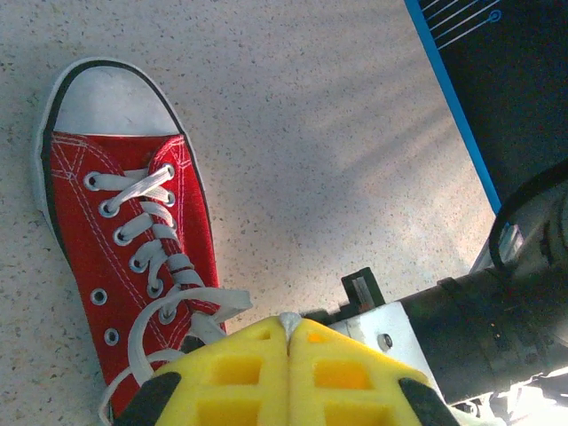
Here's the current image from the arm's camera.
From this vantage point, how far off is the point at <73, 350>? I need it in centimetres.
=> ~19 cm
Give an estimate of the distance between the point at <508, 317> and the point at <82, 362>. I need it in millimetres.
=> ~220 mm
